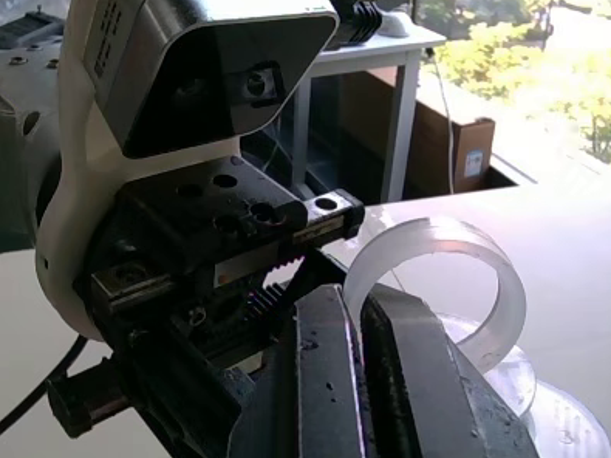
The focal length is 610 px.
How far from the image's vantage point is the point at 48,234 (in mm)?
145

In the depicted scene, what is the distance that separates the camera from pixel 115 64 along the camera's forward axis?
4.47 inches

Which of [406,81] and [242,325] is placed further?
[406,81]

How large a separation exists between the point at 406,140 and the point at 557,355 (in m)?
0.627

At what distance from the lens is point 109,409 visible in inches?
5.19

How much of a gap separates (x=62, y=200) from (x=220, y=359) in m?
0.053

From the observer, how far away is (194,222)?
0.135 meters

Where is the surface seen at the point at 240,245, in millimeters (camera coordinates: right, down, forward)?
(-14, 4, 135)

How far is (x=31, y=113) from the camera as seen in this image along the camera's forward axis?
16.7 cm

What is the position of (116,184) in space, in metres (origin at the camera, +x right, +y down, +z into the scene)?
(-0.044, -0.010, 0.141)

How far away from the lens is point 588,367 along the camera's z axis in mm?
417

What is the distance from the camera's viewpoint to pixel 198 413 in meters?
0.113

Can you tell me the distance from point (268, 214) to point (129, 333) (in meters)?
0.042

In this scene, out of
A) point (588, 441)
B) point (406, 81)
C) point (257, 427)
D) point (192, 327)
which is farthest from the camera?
point (406, 81)

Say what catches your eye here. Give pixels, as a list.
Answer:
- ring [453, 273]

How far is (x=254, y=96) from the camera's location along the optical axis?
5.34 inches

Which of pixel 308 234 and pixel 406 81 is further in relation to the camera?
pixel 406 81
